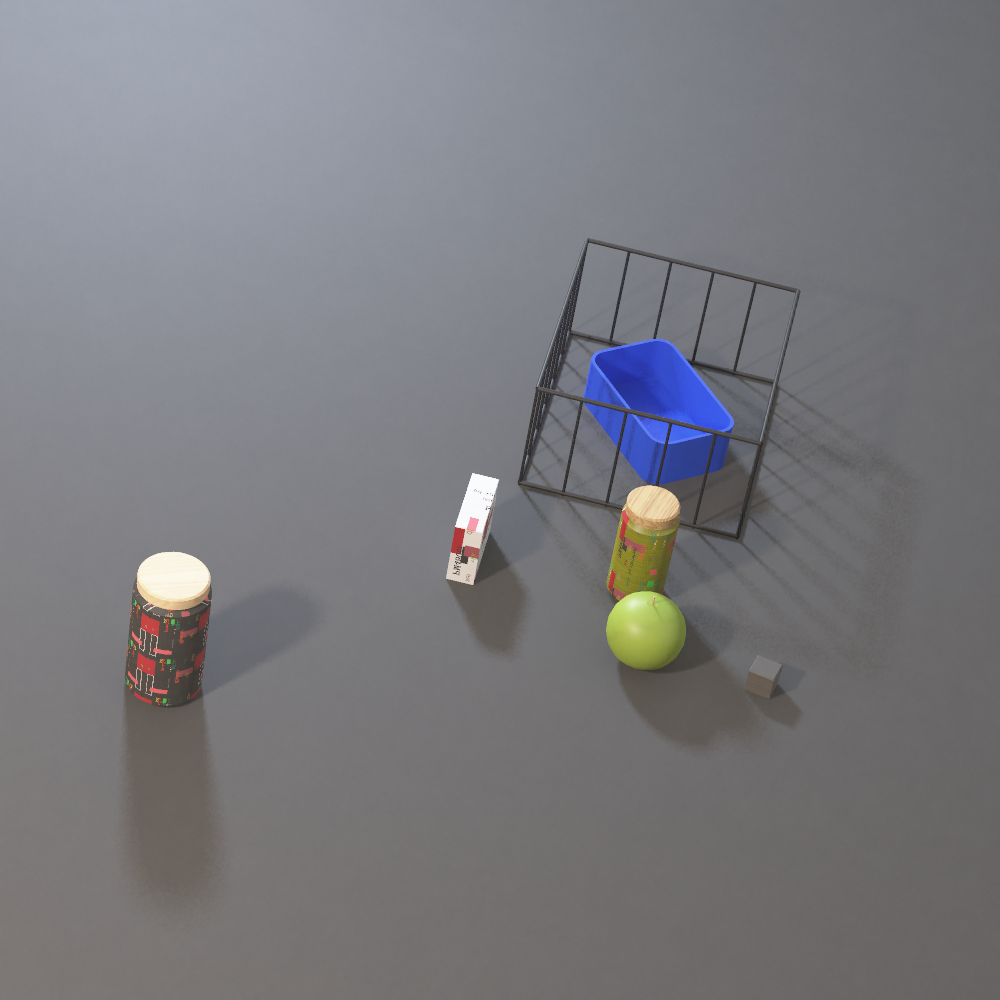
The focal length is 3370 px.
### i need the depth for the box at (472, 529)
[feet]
Looks like 11 ft.

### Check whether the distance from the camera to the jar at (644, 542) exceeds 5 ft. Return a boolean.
True

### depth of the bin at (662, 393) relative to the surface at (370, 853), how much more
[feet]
Roughly 2 ft.

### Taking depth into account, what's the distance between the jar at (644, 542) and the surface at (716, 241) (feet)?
It's about 2 ft.

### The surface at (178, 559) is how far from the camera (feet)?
The camera is 11 ft from the surface at (178, 559).

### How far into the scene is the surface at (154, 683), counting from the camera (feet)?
Somewhere near 11 ft.

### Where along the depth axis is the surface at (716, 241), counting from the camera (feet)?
Depth: 13 ft.

